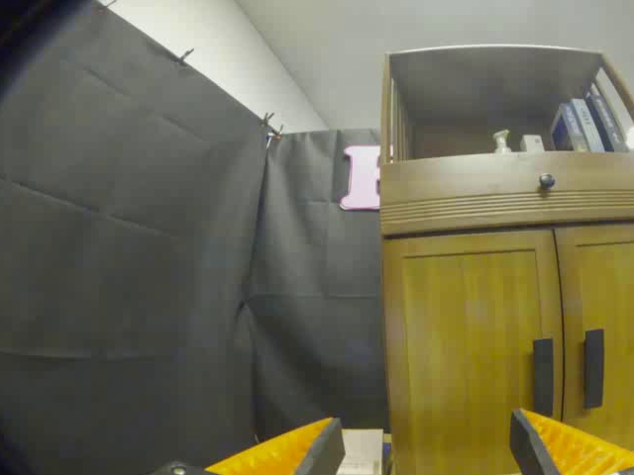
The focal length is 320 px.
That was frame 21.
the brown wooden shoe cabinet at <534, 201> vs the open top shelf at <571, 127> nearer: brown wooden shoe cabinet
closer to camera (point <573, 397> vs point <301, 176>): point <573, 397>
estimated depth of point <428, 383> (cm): 45.5
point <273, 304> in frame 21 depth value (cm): 125.4
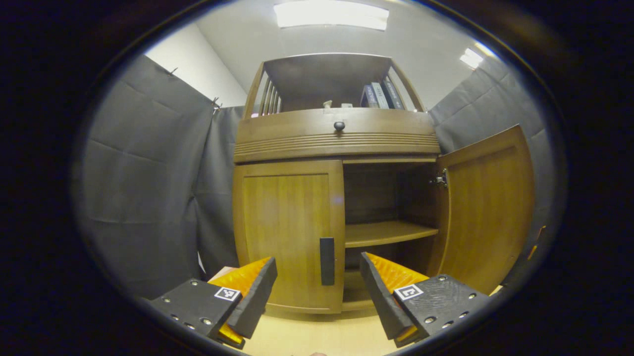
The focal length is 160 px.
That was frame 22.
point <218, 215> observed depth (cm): 91.7
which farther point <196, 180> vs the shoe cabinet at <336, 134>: point <196, 180>
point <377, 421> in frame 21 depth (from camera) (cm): 104.1
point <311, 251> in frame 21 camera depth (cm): 134.5
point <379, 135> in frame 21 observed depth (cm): 160.4
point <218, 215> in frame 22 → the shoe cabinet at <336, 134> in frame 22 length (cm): 98.9
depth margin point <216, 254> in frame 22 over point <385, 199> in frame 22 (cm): 12.5
